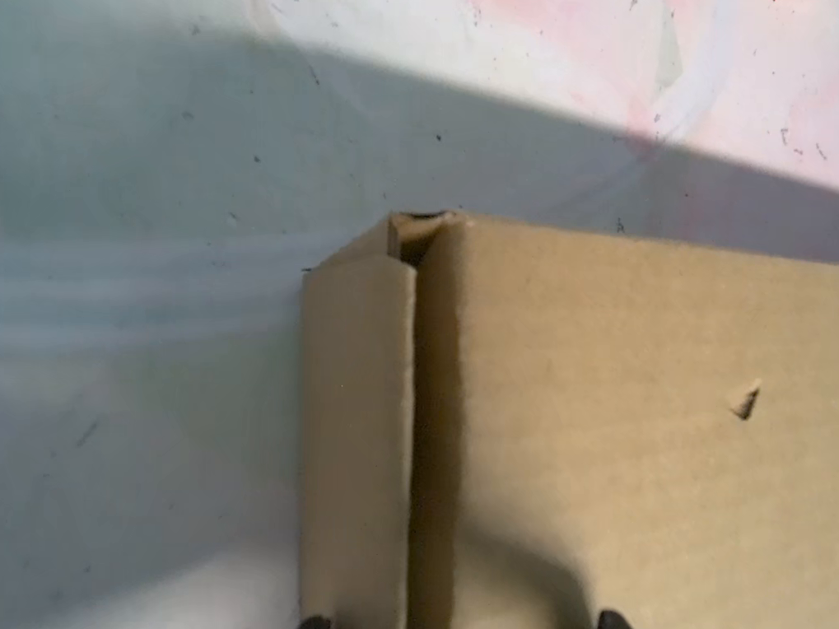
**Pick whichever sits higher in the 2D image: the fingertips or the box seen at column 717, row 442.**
The box seen at column 717, row 442.

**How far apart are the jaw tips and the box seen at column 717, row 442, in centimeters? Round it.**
6 cm.

